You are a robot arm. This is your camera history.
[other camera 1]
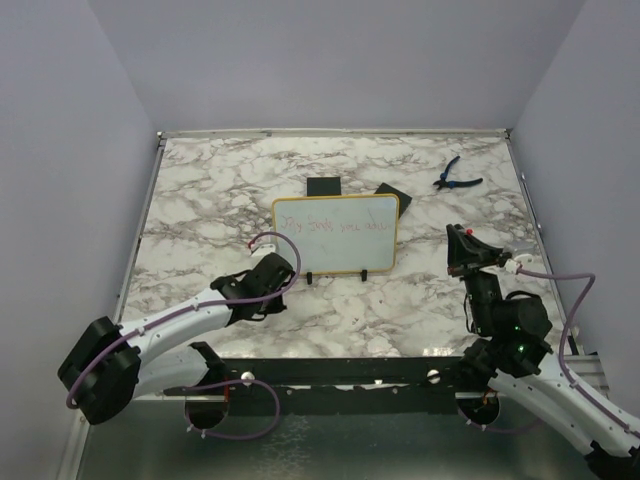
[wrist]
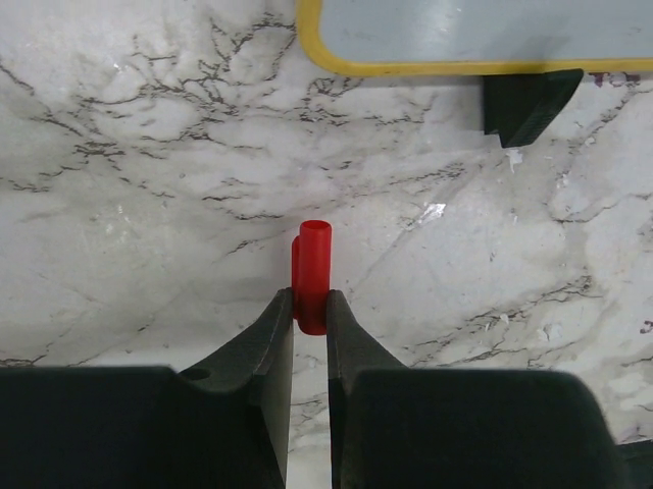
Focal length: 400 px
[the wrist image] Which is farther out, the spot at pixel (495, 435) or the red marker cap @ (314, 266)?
The red marker cap @ (314, 266).

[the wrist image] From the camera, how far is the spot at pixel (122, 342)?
Approximately 15.9 cm.

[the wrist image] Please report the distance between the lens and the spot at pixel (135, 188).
Approximately 14.0 cm.

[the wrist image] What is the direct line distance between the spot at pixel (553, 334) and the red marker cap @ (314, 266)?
Approximately 14.0 cm.

